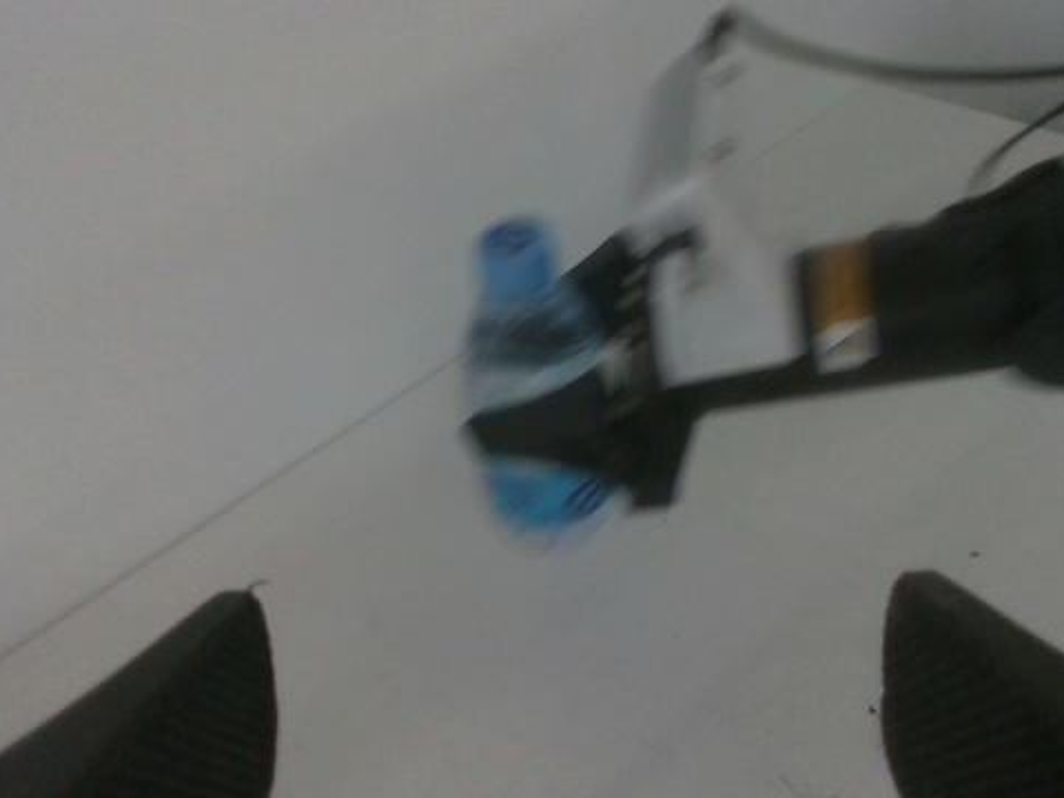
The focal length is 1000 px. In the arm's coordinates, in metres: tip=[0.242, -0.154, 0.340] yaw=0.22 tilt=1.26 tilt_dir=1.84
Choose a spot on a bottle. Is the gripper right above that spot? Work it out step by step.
Bottle: pixel (526, 355)
Where the gripper would land: below the image
Gap right in the image ≈ -0.032 m
Gap up in the image ≈ 0.232 m
Image right, in the arm's axes = (cos(yaw), sin(yaw)) = (cos(0.22), sin(0.22)) = (0.976, 0.218)
Image up, in the arm's axes = (-sin(yaw), cos(yaw)) = (-0.218, 0.976)
Move = gap right × image right + gap up × image up = -0.032 × (0.976, 0.218) + 0.232 × (-0.218, 0.976) = (-0.082, 0.219) m
New position = tip + move = (0.242, -0.154) + (-0.082, 0.219) = (0.160, 0.065) m
Length of the move = √((-0.082)² + 0.219²) = 0.234 m
Lined up (within 0.02 m)? 0.234 ≥ 0.02, so no
